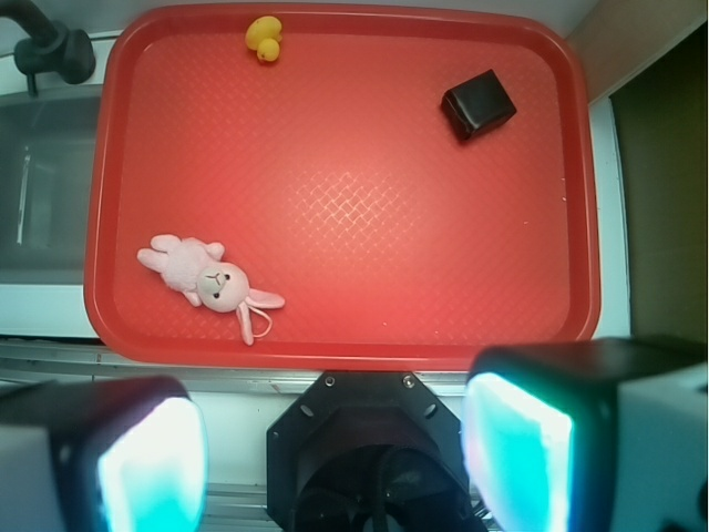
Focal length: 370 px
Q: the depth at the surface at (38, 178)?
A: Roughly 31.6 centimeters from the viewpoint.
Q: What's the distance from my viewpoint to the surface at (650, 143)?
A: Roughly 28.7 centimeters.
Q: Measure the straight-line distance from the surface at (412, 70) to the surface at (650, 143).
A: Straight line: 21.5 centimeters.
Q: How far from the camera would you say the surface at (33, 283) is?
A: I'd say 30.8 centimeters.
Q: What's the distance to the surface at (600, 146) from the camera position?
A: Estimated at 32.2 centimeters.
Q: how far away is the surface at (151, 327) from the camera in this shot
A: The camera is 29.4 centimeters from the surface at (151, 327).
